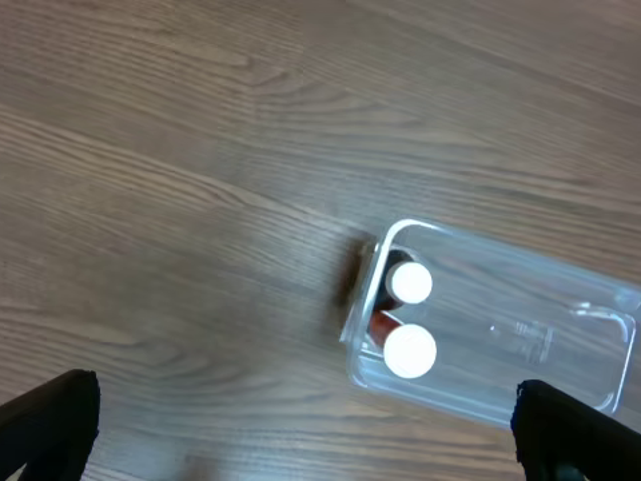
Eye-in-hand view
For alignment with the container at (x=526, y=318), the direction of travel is right.
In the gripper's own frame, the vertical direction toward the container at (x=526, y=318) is down.
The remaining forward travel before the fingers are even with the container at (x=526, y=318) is 28.8 centimetres.
